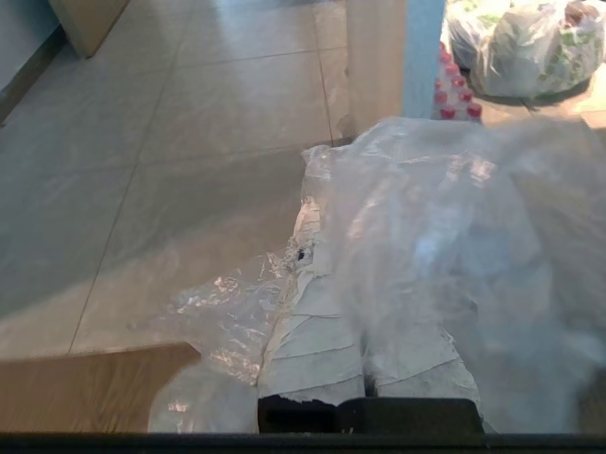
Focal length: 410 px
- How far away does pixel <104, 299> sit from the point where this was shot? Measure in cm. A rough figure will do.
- Estimated at 94 cm.
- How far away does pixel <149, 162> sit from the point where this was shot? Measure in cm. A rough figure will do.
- Estimated at 127 cm.
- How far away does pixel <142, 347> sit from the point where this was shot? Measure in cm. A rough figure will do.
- Estimated at 85 cm.
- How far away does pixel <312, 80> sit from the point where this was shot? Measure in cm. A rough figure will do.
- Estimated at 149 cm.
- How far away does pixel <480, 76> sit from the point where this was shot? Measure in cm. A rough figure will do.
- Estimated at 131 cm.
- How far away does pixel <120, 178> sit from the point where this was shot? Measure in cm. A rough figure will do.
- Estimated at 123 cm.
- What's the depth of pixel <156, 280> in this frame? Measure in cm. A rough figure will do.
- 96 cm from the camera.
